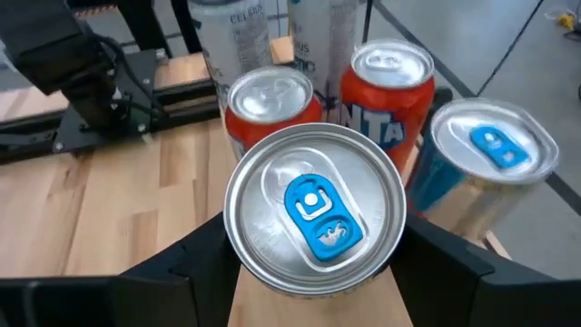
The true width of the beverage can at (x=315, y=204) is 5 cm.
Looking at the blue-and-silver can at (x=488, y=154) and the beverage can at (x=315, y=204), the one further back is the blue-and-silver can.
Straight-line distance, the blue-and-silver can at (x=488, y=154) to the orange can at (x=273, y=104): 11 cm.
